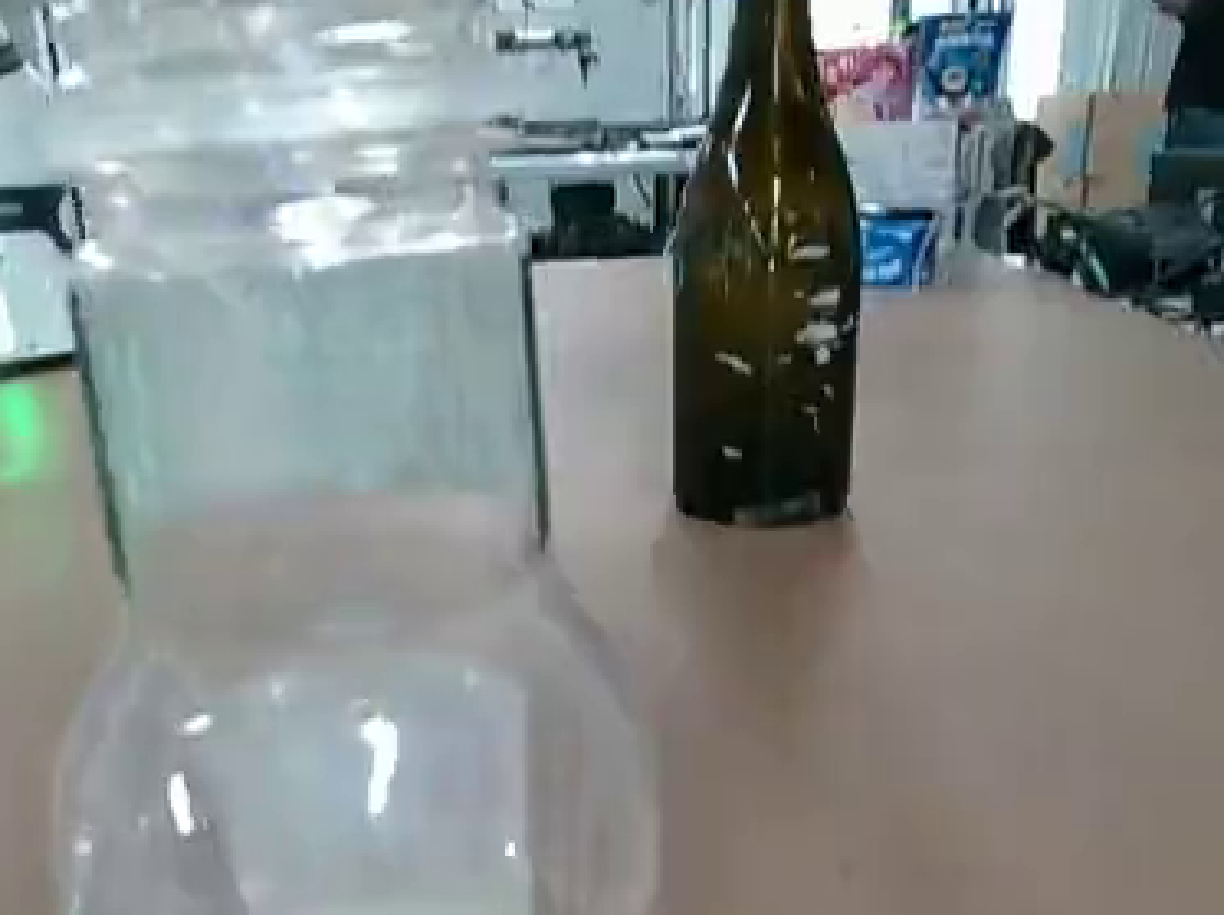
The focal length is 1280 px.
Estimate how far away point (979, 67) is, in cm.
131.2
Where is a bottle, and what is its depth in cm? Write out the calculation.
Pixel: (766, 234)
Opposite edges: (687, 193), (851, 193)
Size in the image = 851 - 687 = 164 px
True size ≈ 7.2 cm
Depth = focal length · true size / size in the image = 1280 · 7.2 / 164 = 56.2 cm
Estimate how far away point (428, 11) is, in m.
0.102
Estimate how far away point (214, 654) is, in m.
0.109
